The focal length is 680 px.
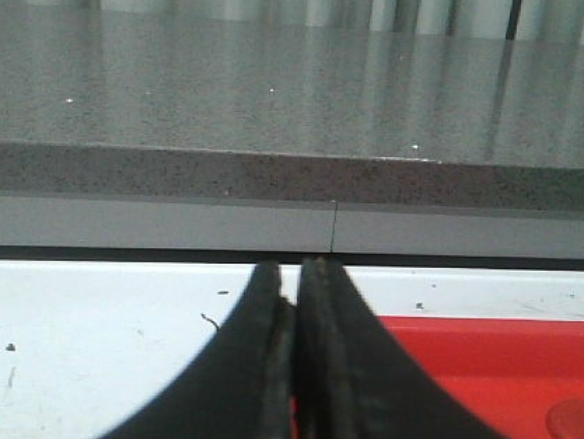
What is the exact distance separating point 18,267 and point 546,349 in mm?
379

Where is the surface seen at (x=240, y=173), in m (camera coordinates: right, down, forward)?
(-0.040, -0.035, 0.524)

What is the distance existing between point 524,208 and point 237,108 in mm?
261

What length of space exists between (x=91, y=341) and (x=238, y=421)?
40.2 cm

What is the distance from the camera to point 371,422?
72 millimetres

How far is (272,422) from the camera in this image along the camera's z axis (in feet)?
0.245

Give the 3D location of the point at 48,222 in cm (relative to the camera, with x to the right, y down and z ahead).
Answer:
(-18.7, 0.2, 53.5)

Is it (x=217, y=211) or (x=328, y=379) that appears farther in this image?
(x=217, y=211)

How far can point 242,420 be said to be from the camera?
72mm

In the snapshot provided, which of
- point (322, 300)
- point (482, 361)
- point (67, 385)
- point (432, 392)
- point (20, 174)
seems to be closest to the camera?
point (432, 392)

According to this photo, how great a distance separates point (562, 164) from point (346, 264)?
0.191 meters

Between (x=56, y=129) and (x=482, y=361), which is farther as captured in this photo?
(x=56, y=129)

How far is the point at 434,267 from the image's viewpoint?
58.3 cm

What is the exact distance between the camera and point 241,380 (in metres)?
0.081

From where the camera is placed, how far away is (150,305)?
494 millimetres

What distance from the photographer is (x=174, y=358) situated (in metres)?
0.440

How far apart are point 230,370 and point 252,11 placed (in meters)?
0.978

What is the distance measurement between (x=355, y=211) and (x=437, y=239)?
0.077 metres

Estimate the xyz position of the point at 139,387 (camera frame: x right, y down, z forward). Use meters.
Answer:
(-0.089, 0.097, 0.414)

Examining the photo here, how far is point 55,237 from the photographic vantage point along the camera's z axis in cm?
54.3

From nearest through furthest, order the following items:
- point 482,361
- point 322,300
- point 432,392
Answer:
point 432,392 < point 322,300 < point 482,361

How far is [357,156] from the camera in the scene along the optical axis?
52.7 centimetres

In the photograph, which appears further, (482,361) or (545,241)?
(545,241)
